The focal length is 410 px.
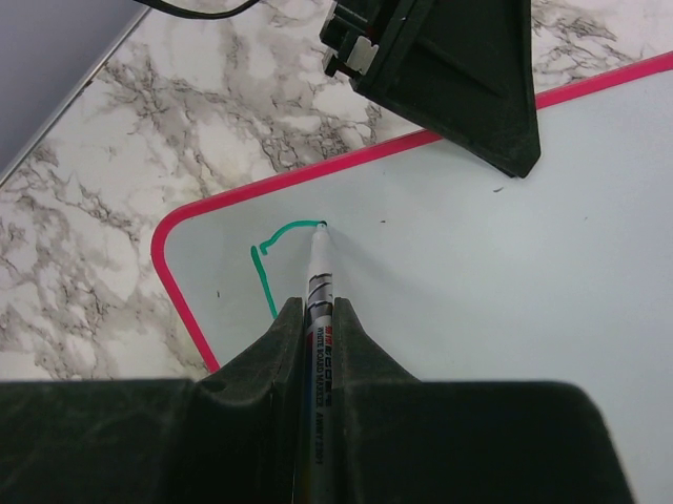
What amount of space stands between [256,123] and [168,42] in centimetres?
15.6

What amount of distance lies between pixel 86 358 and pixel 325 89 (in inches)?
13.59

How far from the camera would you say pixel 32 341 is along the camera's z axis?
40.3cm

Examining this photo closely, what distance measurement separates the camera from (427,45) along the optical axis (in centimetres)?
14.1

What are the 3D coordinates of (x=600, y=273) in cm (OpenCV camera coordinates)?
(13.3, 1.0, 20.8)

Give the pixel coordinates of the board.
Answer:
[484, 284]

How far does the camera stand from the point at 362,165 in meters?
0.187

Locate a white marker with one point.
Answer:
[318, 278]

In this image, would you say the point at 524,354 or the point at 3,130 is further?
the point at 3,130

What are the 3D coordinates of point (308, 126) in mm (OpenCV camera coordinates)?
(-30, -123, 398)

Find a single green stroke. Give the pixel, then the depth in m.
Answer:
(263, 248), 0.197 m

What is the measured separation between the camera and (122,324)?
0.388 m

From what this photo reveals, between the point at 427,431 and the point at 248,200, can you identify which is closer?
the point at 427,431

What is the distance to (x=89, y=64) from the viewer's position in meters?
0.502

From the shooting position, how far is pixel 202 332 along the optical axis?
0.692 ft

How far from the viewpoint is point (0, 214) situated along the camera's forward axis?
1.460ft

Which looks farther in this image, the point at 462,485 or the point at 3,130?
the point at 3,130

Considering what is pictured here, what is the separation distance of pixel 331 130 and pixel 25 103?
0.369 meters

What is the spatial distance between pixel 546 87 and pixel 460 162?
0.786 feet

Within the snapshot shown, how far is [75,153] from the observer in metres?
0.444
